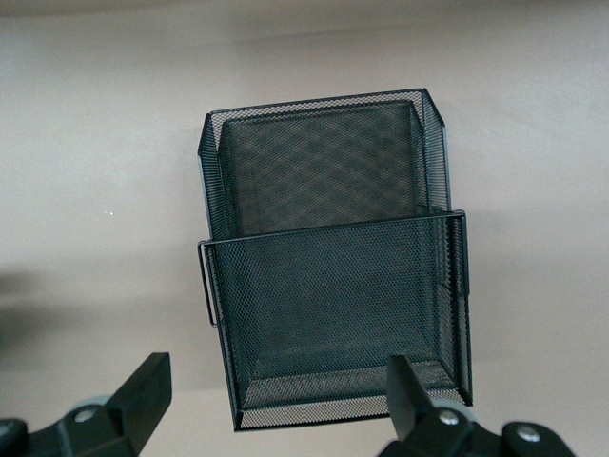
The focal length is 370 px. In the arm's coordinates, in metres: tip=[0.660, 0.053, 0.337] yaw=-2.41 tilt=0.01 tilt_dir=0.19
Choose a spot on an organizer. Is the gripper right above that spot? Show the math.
Organizer: at (301, 319)
Going straight down, the gripper lands at: (299, 246)
Error right in the picture ≈ 0.001 m
Error up in the picture ≈ -0.096 m
Picture right, in the arm's axes = (cos(yaw), sin(yaw)) = (cos(-2.41), sin(-2.41)) = (-0.744, -0.668)
Picture up, in the arm's axes = (-sin(yaw), cos(yaw)) = (0.668, -0.744)
Move = error right · picture right + error up · picture up = 0.001 · (-0.744, -0.668) + (-0.096) · (0.668, -0.744) = (-0.065, 0.071) m
Target = tip + move = (0.660, 0.053) + (-0.065, 0.071) = (0.595, 0.124) m
Distance to move = √((-0.065)² + 0.071²) = 0.096 m
Lined up (within 0.02 m)? 0.096 ≥ 0.02, so no
